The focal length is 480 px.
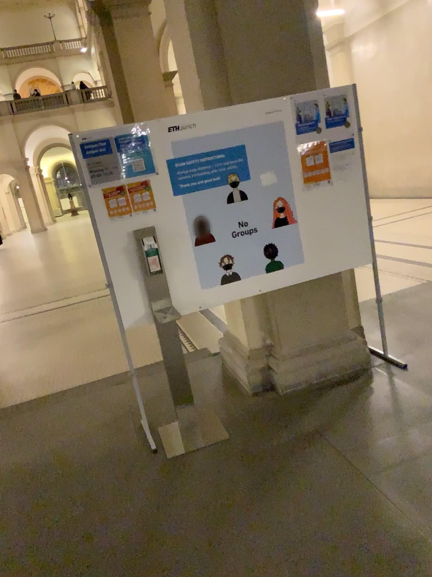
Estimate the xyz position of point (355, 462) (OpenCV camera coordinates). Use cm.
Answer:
(73, 93, 246)

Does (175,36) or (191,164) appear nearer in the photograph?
(191,164)

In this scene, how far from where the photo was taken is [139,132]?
279cm

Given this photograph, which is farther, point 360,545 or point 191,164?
point 191,164

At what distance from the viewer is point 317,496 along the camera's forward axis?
2.27m

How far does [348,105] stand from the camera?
3135 millimetres

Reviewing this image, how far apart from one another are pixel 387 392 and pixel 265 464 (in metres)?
1.01

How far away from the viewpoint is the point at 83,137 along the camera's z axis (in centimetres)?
272

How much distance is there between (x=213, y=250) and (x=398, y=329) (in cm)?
195

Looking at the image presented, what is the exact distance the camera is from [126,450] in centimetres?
301

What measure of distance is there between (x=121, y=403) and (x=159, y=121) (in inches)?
83.4

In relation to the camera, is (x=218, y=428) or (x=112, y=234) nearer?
(x=112, y=234)

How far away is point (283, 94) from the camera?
305 cm

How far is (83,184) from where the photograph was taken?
2.75m

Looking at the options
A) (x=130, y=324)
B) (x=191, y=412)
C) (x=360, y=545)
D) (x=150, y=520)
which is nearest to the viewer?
(x=360, y=545)

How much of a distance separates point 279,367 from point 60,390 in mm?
2069

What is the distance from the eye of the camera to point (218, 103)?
3.08 metres

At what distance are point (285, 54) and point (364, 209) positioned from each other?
3.76ft

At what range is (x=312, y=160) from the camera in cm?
312

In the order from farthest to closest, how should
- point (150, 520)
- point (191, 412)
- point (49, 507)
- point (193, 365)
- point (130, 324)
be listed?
point (193, 365) > point (191, 412) > point (130, 324) > point (49, 507) > point (150, 520)

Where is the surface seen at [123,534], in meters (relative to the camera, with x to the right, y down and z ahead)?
(-0.44, 1.21, 2.28)

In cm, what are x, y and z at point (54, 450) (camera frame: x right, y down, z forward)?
(-108, 113, 320)

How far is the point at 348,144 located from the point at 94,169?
1.67 metres
